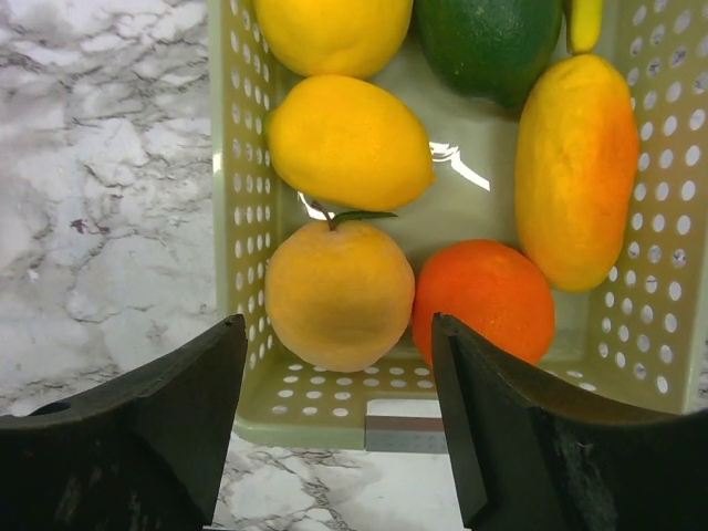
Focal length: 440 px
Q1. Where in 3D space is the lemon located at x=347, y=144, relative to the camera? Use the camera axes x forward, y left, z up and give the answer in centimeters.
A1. (19.3, 0.4, 5.5)

